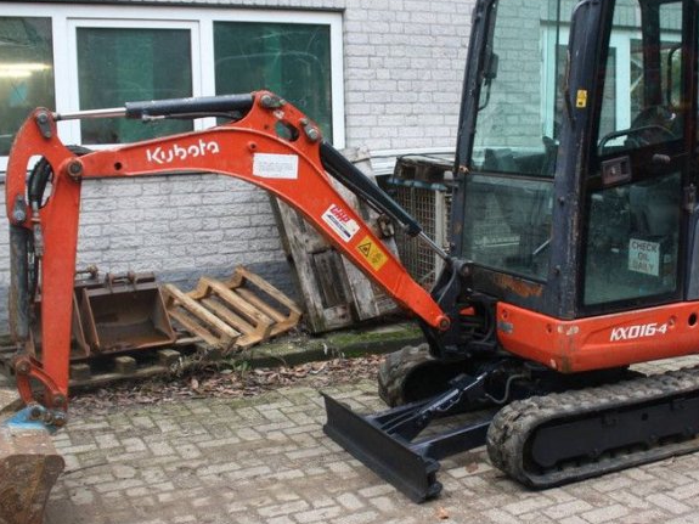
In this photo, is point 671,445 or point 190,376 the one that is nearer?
point 671,445

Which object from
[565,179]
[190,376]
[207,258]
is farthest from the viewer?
[207,258]

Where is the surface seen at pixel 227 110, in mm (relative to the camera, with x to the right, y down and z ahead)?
(-582, -728, 4630)

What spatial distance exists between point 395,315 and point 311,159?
10.8 ft

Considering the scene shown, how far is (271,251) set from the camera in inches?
327

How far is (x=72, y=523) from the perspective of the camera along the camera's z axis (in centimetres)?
455

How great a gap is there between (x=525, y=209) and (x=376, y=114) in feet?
12.1

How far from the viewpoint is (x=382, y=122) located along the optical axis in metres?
8.62

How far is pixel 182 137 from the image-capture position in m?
4.47

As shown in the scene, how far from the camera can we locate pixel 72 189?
168 inches

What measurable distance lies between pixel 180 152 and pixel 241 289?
350 cm

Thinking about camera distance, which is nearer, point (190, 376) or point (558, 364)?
point (558, 364)

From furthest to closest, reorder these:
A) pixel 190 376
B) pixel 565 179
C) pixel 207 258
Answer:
pixel 207 258 → pixel 190 376 → pixel 565 179

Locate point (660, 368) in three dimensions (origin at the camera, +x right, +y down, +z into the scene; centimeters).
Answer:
(226, 78, 694)

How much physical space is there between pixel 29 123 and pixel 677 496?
3.50 meters

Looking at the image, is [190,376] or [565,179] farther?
[190,376]

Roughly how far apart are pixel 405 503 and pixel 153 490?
1.29 m

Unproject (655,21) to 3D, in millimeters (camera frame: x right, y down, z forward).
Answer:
(1569, -1234, 4865)

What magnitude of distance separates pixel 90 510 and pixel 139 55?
4186mm

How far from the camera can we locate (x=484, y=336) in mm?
5379

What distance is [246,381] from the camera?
684cm

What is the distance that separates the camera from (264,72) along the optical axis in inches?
322

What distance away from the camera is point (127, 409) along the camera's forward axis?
20.7 feet
